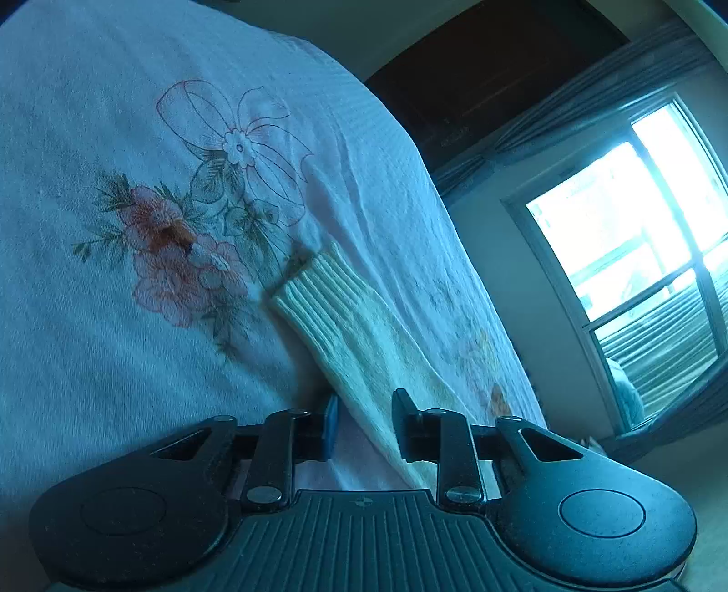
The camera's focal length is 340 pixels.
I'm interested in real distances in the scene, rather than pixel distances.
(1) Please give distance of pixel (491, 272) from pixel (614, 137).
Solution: 1.2 m
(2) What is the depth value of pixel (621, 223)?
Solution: 1.5 m
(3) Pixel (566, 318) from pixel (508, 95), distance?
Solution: 1.4 m
